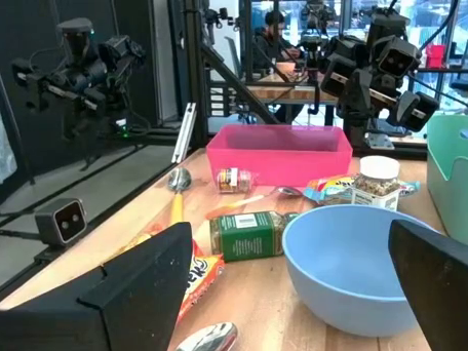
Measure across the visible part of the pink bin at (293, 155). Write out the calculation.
Real size: about 23.6 cm
Opposite edges: (207, 152), (350, 158)
Size in pixels = sqrt((350 - 207)^2 + (158 - 152)^2) = 143 px
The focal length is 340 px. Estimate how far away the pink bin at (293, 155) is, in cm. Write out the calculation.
Distance from the camera = focal length * real size / size in pixels = 340 * 23.6 / 143 = 56.1 cm
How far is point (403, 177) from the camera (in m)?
0.631
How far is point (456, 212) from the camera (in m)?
0.407
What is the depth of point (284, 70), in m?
2.537
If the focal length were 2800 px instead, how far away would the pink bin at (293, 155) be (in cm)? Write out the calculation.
Distance from the camera = focal length * real size / size in pixels = 2800 * 23.6 / 143 = 462.1 cm
